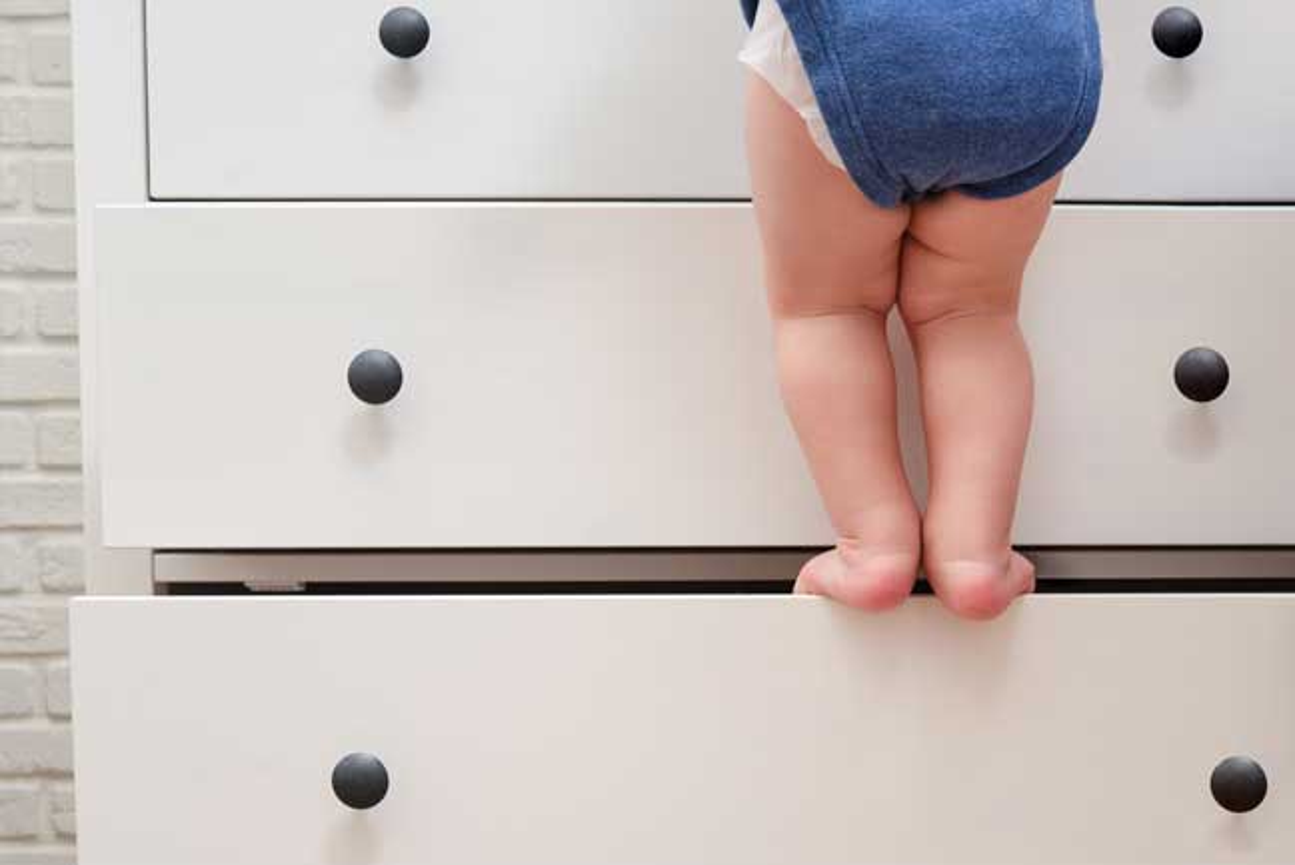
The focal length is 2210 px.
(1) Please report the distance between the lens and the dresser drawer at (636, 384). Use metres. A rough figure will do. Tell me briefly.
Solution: It's roughly 1.4 metres from the lens.
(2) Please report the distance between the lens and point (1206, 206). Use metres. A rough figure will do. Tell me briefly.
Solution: It's roughly 1.5 metres from the lens.
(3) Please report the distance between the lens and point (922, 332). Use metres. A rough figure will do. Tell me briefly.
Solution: It's roughly 1.4 metres from the lens.
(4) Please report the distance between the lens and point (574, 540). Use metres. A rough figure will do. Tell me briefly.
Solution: It's roughly 1.4 metres from the lens.
